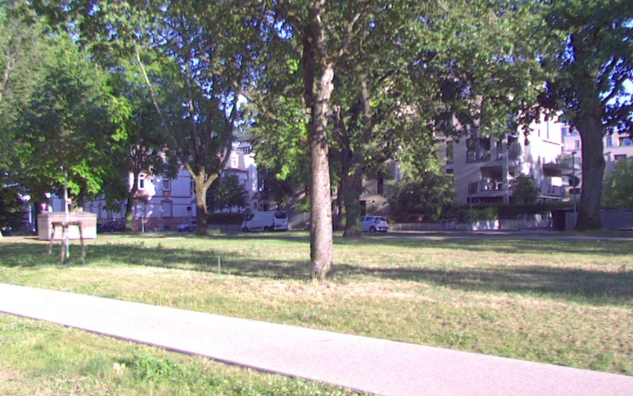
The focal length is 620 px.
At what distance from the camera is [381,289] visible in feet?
30.8

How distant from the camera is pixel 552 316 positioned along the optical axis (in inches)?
274

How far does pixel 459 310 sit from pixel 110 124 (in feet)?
38.6

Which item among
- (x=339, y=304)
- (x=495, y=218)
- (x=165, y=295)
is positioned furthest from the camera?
(x=495, y=218)

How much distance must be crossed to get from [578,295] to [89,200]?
138 feet

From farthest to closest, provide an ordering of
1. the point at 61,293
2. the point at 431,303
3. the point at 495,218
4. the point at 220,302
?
1. the point at 495,218
2. the point at 61,293
3. the point at 220,302
4. the point at 431,303

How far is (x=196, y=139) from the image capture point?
3882 cm

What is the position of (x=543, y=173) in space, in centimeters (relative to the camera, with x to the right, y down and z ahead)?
(2475, -252, 6712)

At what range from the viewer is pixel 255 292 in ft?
33.1

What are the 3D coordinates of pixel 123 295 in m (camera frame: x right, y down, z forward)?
(-3.37, 1.67, 11.01)

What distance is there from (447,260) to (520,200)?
44239 millimetres

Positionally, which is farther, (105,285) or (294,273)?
(294,273)

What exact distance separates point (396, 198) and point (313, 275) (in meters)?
43.2

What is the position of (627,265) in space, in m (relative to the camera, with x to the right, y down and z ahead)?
(6.63, 1.39, 13.04)

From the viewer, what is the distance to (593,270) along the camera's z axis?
12.2 m

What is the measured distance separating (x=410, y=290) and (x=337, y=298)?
1.11 m

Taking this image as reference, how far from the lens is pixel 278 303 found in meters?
9.23

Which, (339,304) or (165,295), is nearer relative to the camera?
(339,304)

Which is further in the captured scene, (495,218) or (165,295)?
(495,218)

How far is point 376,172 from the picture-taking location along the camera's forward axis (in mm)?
14287

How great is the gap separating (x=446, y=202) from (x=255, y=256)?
120 ft

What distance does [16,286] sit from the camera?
528 inches

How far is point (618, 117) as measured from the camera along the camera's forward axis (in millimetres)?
28692
